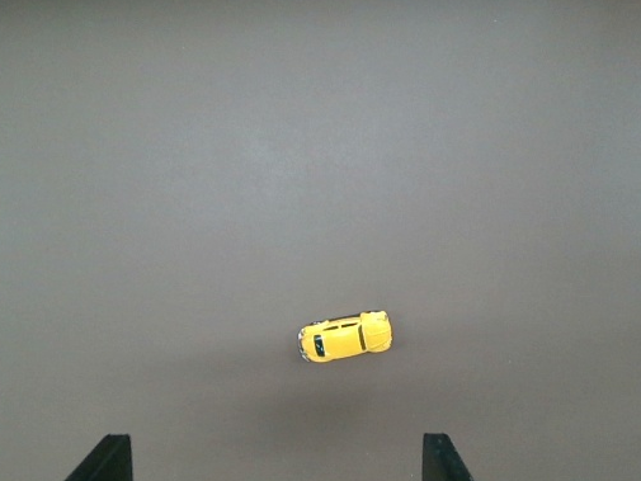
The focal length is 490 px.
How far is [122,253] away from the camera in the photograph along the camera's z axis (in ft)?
1.905

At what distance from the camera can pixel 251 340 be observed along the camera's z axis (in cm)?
59.0

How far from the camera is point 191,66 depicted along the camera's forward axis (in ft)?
1.903

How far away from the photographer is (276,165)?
587 millimetres

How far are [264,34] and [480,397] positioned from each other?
20.03 inches

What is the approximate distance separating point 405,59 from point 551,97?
182mm

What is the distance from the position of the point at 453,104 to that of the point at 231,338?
386 mm

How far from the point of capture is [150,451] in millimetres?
586

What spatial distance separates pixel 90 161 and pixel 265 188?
0.688 ft

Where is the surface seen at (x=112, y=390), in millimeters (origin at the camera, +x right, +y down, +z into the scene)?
(-253, 182, 583)

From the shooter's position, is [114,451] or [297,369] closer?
[114,451]

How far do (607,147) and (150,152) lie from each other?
21.60 inches

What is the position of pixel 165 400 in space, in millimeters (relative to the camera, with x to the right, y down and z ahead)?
(-188, 194, 586)

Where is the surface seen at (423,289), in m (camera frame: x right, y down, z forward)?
(0.124, 0.060, 0.597)

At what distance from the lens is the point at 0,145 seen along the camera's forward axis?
57.3 centimetres

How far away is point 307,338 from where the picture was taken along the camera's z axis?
57.2 cm

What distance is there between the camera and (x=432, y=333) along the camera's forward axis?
0.599m

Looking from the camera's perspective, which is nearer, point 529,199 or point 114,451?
point 114,451

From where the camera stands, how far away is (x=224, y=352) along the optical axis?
0.588m

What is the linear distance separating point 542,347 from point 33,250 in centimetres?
62.7
